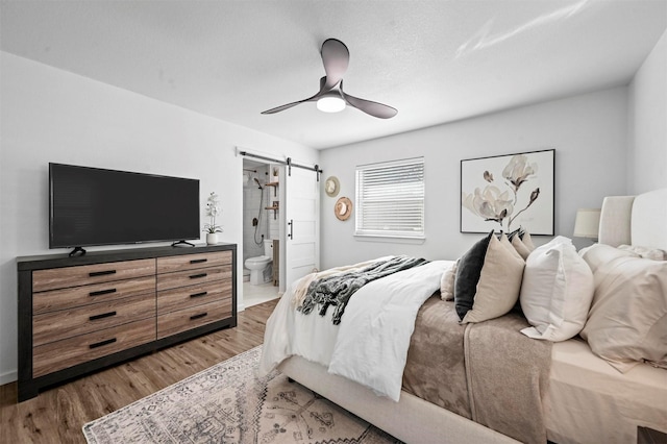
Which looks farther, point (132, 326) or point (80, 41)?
point (132, 326)

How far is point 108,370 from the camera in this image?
237 centimetres

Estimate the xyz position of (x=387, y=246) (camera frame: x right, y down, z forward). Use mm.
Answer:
(832, 380, 4410)

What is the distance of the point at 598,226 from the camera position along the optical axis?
2498mm

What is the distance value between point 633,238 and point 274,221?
5.13m

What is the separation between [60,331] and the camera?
2.14 meters

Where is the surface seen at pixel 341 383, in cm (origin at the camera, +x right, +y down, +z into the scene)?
(5, 97, 172)

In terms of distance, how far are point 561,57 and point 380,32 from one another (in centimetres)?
152

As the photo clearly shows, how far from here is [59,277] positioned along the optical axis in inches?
84.0

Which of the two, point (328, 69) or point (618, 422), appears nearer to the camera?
point (618, 422)

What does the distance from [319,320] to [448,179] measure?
2805 mm

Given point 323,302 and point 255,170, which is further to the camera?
point 255,170

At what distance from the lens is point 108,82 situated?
2717 mm

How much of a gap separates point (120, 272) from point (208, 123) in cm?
203

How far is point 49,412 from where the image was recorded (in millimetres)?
1855

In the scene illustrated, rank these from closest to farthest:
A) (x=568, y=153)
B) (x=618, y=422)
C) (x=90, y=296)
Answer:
1. (x=618, y=422)
2. (x=90, y=296)
3. (x=568, y=153)

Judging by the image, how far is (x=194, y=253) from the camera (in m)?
2.96

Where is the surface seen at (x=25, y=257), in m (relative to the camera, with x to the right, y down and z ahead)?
(-2.40, 0.28, 2.21)

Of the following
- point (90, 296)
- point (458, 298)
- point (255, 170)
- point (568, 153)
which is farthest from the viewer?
point (255, 170)

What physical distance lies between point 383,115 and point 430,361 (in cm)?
198

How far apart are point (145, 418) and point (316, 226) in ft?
12.0

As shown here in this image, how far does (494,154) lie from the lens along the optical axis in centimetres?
344

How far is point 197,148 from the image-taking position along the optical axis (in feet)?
11.4
